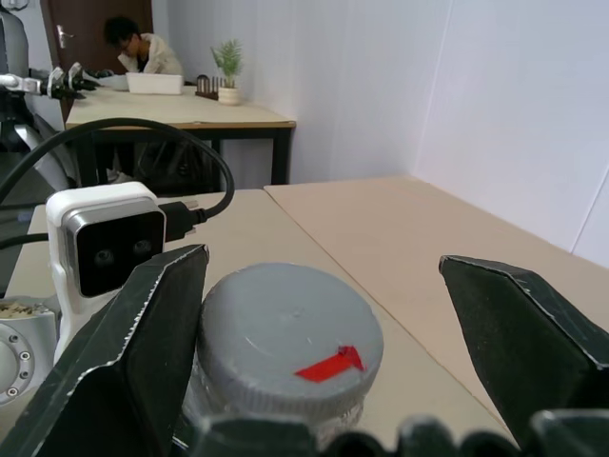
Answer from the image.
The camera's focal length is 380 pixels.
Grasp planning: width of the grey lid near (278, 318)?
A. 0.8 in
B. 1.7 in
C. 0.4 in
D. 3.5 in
B
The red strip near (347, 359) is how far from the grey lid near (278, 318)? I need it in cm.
1.9 cm
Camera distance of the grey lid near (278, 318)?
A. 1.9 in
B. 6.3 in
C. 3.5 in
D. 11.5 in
C
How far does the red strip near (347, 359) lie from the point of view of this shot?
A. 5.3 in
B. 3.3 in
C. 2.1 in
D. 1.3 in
B
